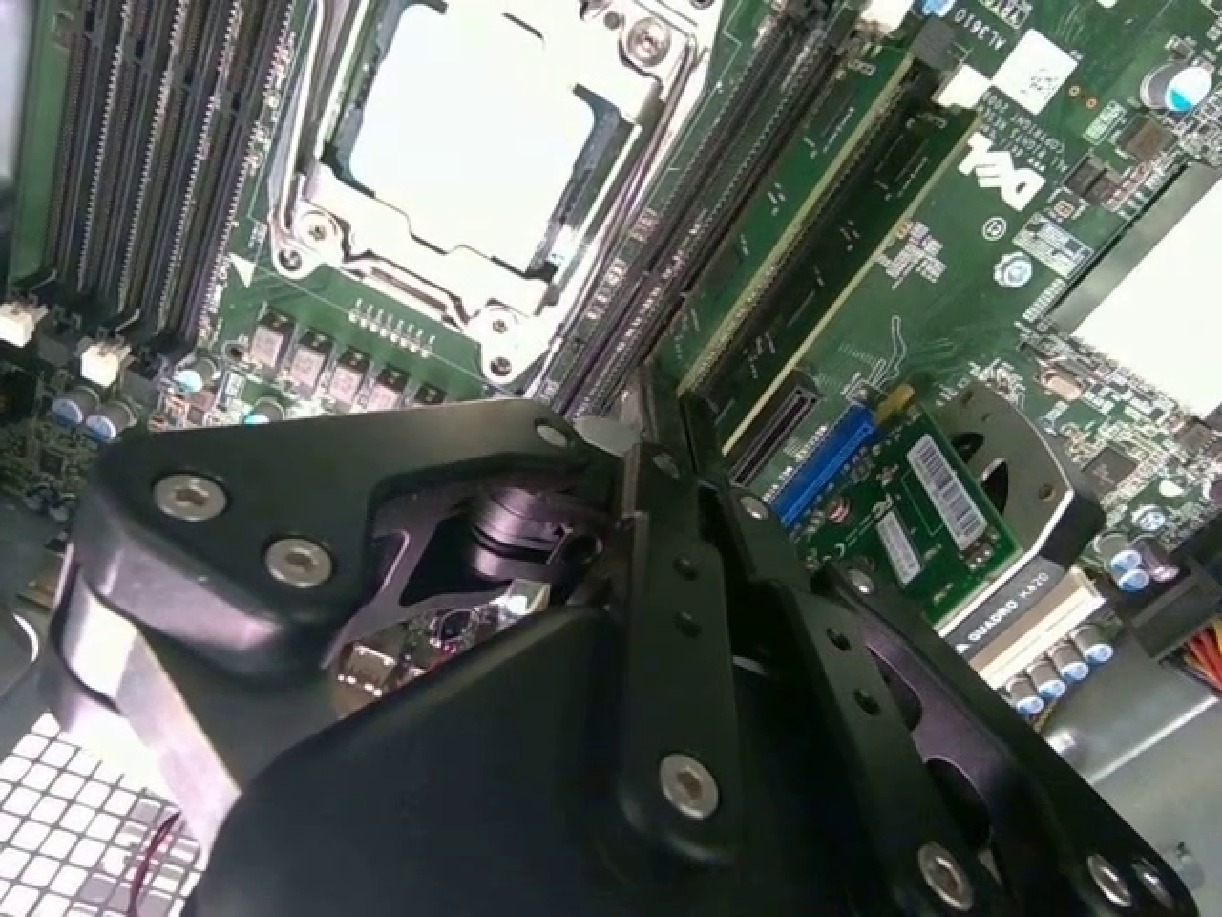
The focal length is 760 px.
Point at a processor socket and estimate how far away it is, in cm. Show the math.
Position in the image: (493, 138)
Edge pixels: (341, 55), (636, 207)
Size in pixels = √((636 - 341)² + (207 - 55)²) = 332 px
True size ≈ 6.8 cm
Distance = focal length · true size / size in pixels = 760 · 6.8 / 332 = 15.6 cm
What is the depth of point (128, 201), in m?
0.173
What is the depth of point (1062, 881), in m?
0.078
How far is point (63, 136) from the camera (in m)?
0.166
